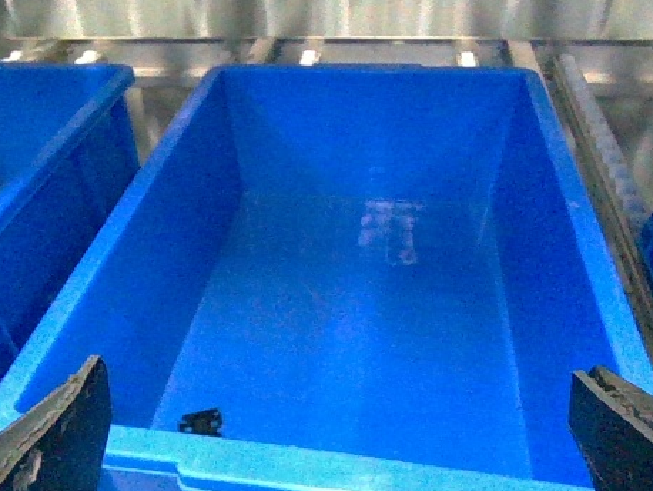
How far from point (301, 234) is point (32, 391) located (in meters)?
0.409

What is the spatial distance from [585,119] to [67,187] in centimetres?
69.8

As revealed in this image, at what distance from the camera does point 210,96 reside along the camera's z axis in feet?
2.056

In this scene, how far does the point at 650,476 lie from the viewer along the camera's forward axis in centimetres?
8.3

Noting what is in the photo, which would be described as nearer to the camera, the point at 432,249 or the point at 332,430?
the point at 332,430

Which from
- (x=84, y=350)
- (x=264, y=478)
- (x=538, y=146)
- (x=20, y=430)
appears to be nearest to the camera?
(x=20, y=430)

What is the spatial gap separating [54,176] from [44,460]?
1.590ft

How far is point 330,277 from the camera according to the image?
0.630 metres

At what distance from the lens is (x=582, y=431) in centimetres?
10.1

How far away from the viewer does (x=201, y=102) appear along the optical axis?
1.987ft

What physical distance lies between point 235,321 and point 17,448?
507 millimetres

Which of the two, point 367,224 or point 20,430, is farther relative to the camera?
point 367,224

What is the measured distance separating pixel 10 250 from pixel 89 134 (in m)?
0.164

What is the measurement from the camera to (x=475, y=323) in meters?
0.578

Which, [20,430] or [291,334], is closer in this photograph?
[20,430]

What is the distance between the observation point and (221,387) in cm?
50.8

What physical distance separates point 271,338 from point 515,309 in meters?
0.237

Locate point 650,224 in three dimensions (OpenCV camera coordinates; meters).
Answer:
(0.361, -0.023, 0.652)

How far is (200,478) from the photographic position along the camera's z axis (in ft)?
0.887

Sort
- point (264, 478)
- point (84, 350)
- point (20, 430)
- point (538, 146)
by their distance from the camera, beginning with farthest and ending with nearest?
point (538, 146) > point (84, 350) > point (264, 478) > point (20, 430)

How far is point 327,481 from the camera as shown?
0.262 metres

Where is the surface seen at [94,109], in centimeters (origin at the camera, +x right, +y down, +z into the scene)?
(-23.3, -13.7, 55.9)

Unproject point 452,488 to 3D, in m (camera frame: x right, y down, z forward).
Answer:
(0.057, 0.111, 0.259)
